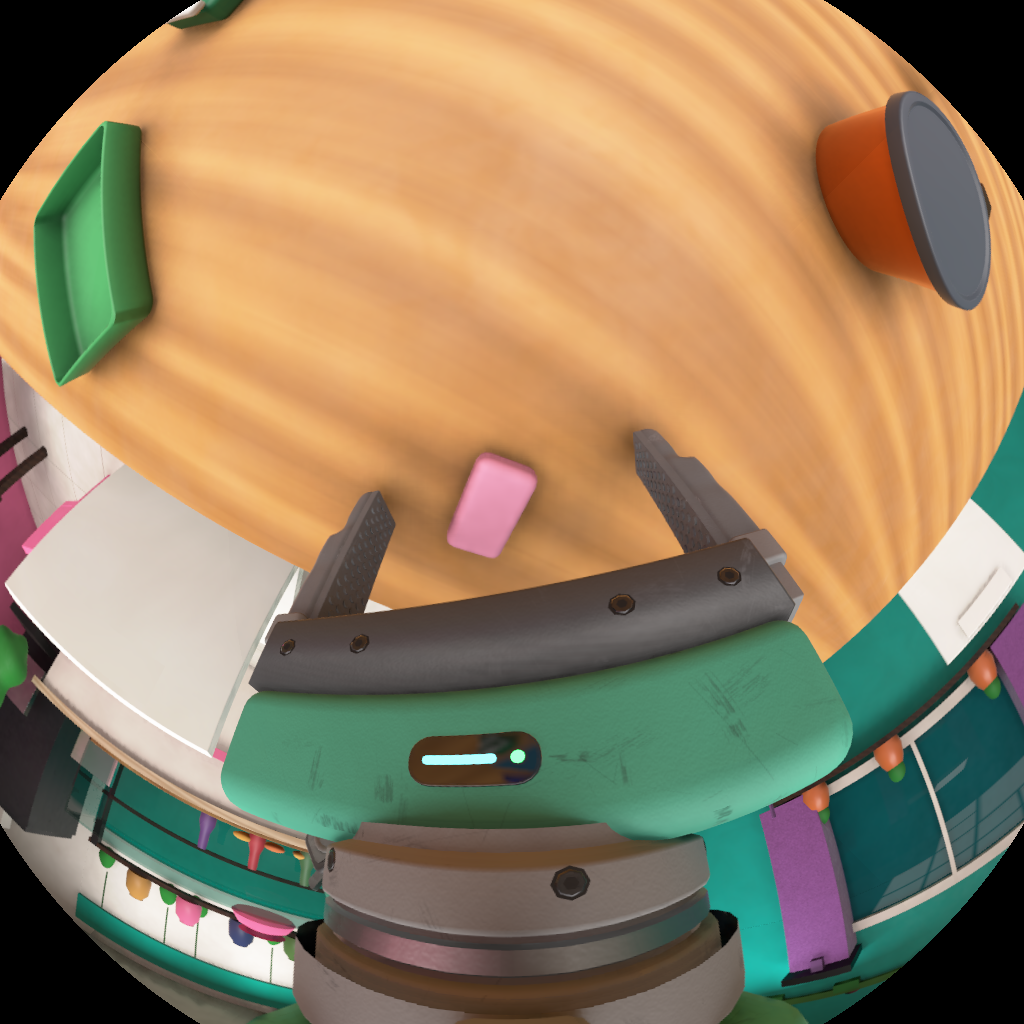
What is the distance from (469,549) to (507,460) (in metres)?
0.047

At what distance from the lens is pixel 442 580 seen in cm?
20.0

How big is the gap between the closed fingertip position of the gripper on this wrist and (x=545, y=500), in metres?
0.028

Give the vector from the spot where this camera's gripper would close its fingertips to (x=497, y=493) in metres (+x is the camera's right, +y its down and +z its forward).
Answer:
(-0.004, 0.006, 0.000)

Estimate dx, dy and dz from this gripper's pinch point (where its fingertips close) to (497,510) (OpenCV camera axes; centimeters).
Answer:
(-0.4, 1.3, 0.5)

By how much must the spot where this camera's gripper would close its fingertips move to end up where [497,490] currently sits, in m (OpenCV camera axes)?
(-0.004, 0.005, -0.001)

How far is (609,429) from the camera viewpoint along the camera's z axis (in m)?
0.151

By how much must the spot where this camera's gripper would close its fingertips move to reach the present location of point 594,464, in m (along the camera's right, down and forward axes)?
(0.040, -0.008, 0.009)

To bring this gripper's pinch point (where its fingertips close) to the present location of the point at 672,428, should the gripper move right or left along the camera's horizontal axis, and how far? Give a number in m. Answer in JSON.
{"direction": "right", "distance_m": 0.076}

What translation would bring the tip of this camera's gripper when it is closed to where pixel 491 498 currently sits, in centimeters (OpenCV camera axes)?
(-0.6, 0.8, 0.1)

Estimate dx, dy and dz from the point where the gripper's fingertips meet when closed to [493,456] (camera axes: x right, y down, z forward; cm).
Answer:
(-0.5, -1.0, -0.2)

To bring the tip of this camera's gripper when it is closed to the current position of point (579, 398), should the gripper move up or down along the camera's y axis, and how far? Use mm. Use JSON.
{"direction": "up", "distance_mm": 33}

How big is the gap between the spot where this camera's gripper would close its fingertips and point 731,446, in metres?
0.114

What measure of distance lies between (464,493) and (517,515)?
25mm

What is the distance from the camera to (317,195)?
8.8 centimetres

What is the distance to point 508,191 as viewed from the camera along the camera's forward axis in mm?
95

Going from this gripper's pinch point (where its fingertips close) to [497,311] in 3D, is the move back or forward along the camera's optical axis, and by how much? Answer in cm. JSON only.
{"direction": "back", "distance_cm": 3.0}

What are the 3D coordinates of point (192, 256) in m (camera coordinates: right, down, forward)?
(-0.148, -0.119, 0.089)

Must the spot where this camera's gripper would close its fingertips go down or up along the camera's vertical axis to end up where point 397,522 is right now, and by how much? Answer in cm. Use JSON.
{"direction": "down", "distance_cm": 1.9}

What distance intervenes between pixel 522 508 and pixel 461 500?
0.089 ft
